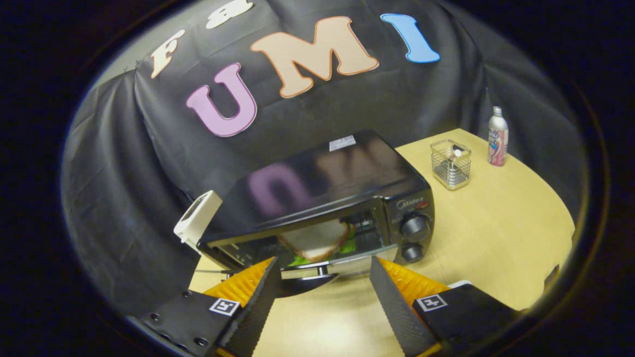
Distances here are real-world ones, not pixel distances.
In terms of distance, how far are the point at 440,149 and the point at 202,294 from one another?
529 millimetres

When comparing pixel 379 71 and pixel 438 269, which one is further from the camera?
pixel 379 71

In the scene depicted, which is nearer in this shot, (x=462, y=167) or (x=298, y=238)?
(x=298, y=238)

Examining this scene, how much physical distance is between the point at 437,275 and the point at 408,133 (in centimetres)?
59.0

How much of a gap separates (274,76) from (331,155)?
18.11 inches

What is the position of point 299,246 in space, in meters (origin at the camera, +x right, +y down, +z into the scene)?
(-0.029, 0.119, 0.255)

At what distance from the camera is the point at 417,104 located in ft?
1.80

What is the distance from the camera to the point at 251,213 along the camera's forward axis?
230 millimetres

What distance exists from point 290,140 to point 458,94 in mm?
738

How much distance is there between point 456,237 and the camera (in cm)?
25.2

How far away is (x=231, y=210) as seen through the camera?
10.45 inches

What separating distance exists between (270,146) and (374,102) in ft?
1.43

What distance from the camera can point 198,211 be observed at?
47.5cm

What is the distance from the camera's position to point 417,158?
53.1 centimetres

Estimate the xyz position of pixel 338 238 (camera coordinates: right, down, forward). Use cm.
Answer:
(3.0, 9.9, 24.7)

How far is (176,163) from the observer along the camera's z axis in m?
0.69

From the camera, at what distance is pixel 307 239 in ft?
0.86

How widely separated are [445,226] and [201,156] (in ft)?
3.05

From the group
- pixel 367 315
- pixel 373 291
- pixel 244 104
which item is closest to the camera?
pixel 367 315

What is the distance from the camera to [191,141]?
0.66 m

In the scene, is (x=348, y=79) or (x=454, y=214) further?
(x=348, y=79)

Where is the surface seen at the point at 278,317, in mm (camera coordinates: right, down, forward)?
(-84, 312, 244)

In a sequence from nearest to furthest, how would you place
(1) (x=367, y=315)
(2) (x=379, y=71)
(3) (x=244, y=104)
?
(1) (x=367, y=315) → (2) (x=379, y=71) → (3) (x=244, y=104)
